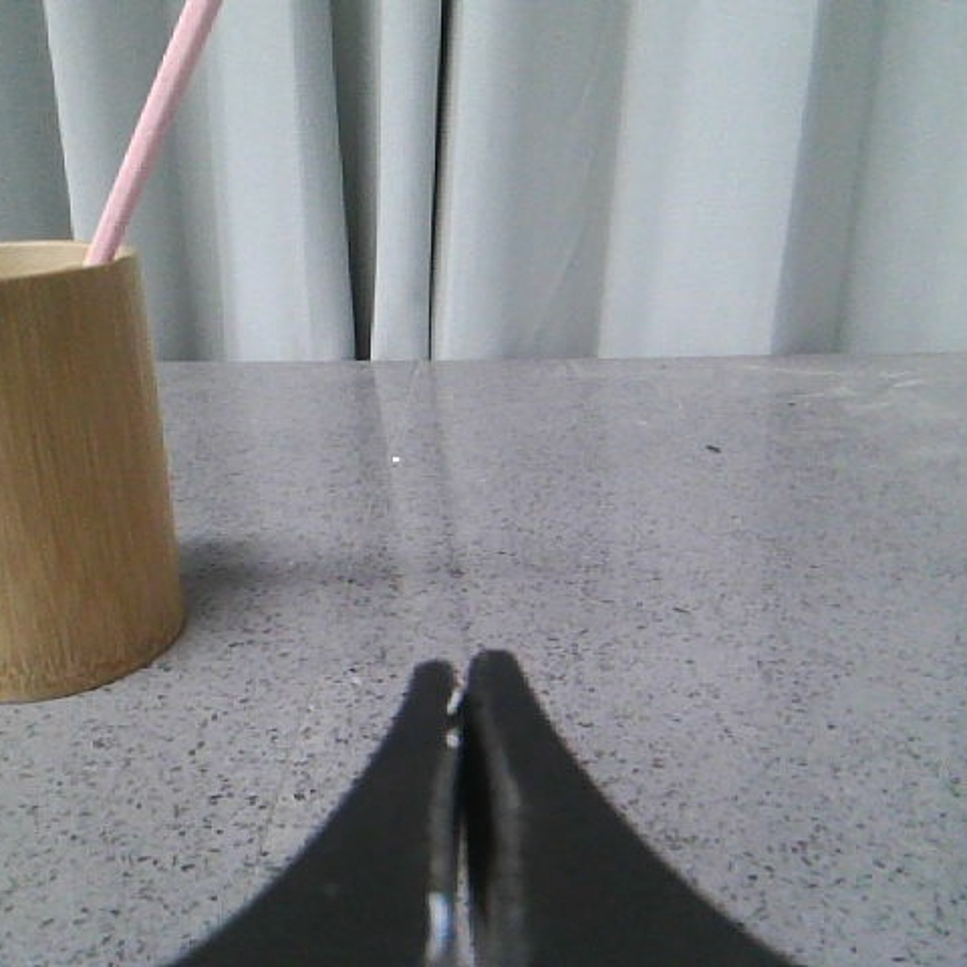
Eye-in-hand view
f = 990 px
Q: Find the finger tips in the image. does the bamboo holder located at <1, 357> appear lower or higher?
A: Higher.
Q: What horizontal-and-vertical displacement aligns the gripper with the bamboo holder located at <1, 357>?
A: Left 12.8 cm / up 0.2 cm.
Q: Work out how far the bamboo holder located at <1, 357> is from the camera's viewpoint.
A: 26.8 cm.
